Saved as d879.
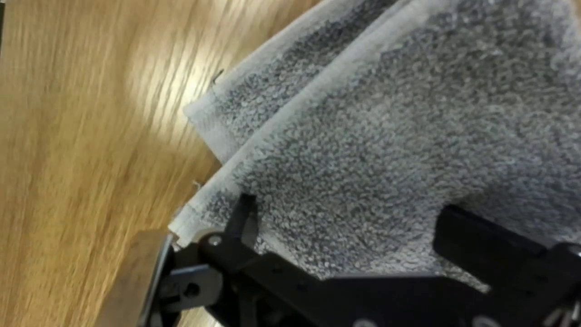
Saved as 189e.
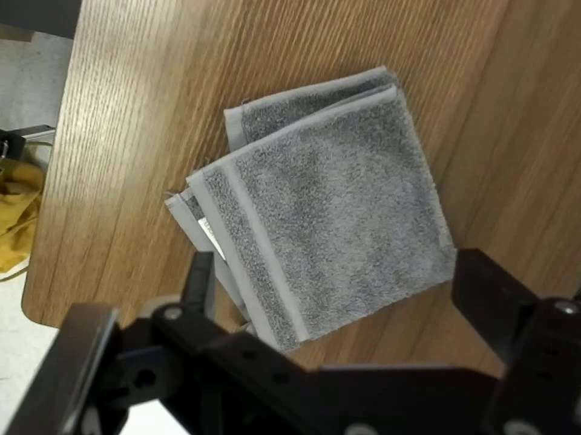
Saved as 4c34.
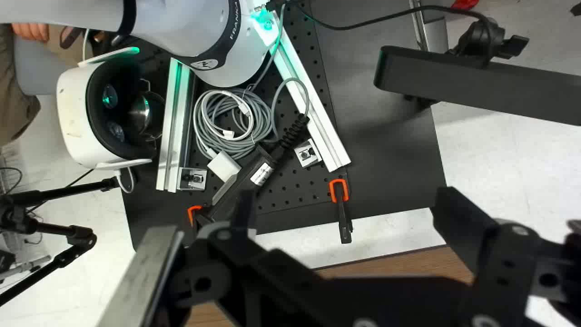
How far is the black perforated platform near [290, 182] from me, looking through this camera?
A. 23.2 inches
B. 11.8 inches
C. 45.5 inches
A. 23.2 inches
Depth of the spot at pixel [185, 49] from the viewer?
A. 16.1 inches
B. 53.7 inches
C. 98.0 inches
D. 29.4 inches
A. 16.1 inches
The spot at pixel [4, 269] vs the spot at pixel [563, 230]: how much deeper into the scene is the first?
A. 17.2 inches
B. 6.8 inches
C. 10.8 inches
A. 17.2 inches
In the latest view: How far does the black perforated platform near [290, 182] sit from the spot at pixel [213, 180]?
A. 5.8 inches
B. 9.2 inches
A. 5.8 inches
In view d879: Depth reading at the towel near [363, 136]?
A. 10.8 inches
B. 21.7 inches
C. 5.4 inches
C. 5.4 inches
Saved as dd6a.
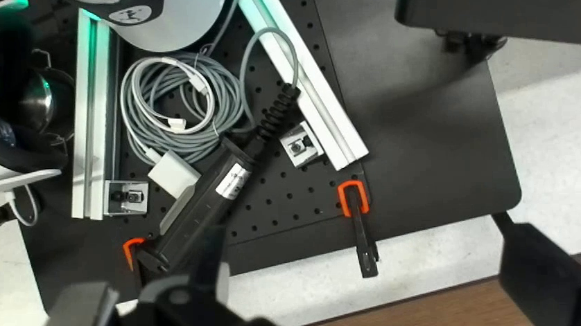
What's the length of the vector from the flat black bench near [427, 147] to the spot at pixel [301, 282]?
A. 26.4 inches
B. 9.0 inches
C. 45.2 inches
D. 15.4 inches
A. 26.4 inches
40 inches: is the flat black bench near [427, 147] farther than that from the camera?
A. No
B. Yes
A. No
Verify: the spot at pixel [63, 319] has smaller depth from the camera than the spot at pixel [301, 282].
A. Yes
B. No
A. Yes
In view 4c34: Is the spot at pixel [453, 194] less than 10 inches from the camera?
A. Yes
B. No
A. Yes
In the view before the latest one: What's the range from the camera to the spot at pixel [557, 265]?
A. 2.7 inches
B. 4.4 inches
B. 4.4 inches
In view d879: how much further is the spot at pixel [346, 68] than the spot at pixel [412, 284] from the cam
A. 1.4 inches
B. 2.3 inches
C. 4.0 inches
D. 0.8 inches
A. 1.4 inches
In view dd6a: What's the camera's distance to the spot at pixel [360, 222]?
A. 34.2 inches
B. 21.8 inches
B. 21.8 inches
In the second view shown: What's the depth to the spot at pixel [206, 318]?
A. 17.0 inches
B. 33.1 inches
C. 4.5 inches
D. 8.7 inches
C. 4.5 inches
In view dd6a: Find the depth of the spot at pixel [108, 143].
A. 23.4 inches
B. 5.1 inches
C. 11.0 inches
A. 23.4 inches
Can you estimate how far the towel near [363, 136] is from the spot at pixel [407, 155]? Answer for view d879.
0.8 inches.
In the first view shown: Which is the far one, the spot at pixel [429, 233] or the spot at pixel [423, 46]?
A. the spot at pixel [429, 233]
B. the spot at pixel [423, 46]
A. the spot at pixel [429, 233]
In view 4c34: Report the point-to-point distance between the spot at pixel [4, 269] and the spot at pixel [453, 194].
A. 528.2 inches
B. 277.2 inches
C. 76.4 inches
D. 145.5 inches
C. 76.4 inches
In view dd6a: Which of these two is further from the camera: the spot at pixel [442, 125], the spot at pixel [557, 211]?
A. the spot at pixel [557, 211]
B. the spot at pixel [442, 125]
A. the spot at pixel [557, 211]
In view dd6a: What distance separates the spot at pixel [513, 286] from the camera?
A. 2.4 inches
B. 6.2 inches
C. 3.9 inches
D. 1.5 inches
B. 6.2 inches
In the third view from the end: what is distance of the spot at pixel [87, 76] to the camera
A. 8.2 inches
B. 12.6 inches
B. 12.6 inches
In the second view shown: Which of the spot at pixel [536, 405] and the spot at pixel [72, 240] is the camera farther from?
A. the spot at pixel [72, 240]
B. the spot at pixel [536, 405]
A. the spot at pixel [72, 240]
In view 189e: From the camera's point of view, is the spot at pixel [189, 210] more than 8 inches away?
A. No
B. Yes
B. Yes
